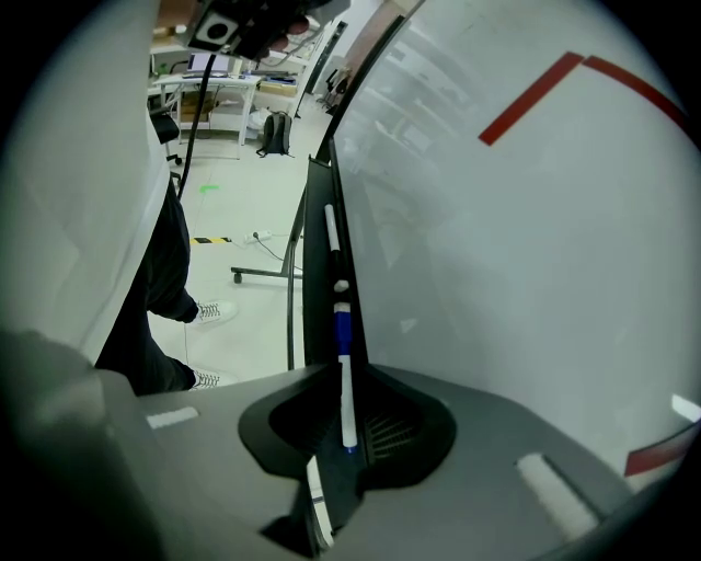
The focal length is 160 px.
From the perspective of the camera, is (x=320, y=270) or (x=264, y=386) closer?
(x=264, y=386)

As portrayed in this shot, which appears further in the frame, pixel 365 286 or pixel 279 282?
pixel 279 282

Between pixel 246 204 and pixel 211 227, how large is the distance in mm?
302

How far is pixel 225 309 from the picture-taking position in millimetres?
675

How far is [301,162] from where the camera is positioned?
144.7 centimetres

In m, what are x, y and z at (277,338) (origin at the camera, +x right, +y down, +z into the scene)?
(-0.379, 0.298, 0.781)

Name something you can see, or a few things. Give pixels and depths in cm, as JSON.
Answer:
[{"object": "whiteboard marker", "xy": [347, 391], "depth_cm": 10.7}, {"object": "tray", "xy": [319, 319], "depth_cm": 13.5}]

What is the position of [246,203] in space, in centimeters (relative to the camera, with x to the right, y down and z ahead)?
(-74.4, -54.6, 100.0)

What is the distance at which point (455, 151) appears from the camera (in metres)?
0.069

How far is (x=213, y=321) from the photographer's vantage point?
63.5 cm

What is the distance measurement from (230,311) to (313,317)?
806mm

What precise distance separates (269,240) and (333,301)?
3.313ft

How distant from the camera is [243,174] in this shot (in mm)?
1079

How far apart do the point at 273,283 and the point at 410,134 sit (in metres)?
0.929

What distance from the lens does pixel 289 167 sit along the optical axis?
1.341 meters

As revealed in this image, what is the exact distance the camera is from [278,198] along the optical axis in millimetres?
1140

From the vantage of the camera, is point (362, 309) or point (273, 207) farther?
point (273, 207)

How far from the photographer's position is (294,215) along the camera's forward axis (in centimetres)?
114.2
